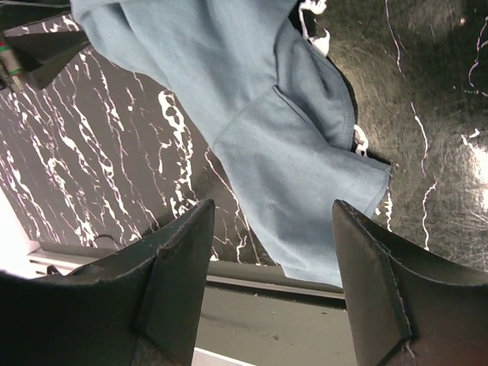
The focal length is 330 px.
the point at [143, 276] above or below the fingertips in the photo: below
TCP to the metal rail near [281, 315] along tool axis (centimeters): 3.1
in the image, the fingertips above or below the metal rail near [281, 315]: above
